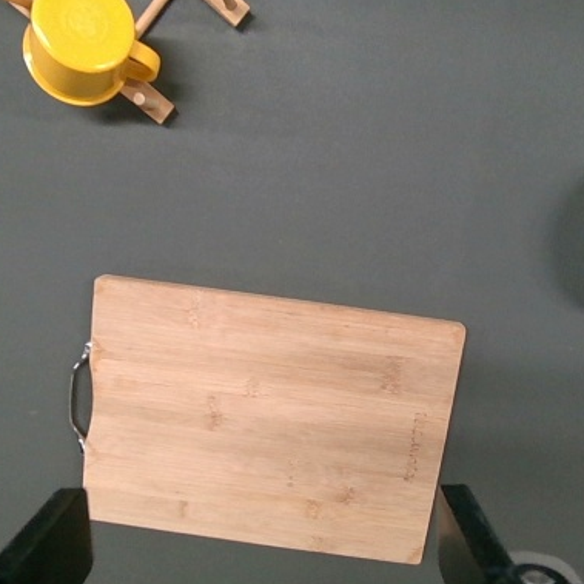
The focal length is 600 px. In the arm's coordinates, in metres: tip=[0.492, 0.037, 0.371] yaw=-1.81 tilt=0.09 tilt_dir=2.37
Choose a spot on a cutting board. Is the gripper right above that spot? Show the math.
Cutting board: at (259, 419)
Spot straight below the gripper: (311, 300)
Offset right in the picture ≈ -0.049 m
Offset up in the picture ≈ -0.111 m
Picture right, in the arm's axes = (cos(yaw), sin(yaw)) = (cos(-1.81), sin(-1.81)) = (-0.237, -0.972)
Picture up, in the arm's axes = (-sin(yaw), cos(yaw)) = (0.972, -0.237)
Move = offset right × picture right + offset up × picture up = -0.049 × (-0.237, -0.972) + (-0.111) × (0.972, -0.237) = (-0.096, 0.074) m
Goal = tip + move = (0.492, 0.037) + (-0.096, 0.074) = (0.396, 0.111) m
Distance to move = √((-0.096)² + 0.074²) = 0.121 m
Lined up (within 0.02 m)? 0.121 ≥ 0.02, so no
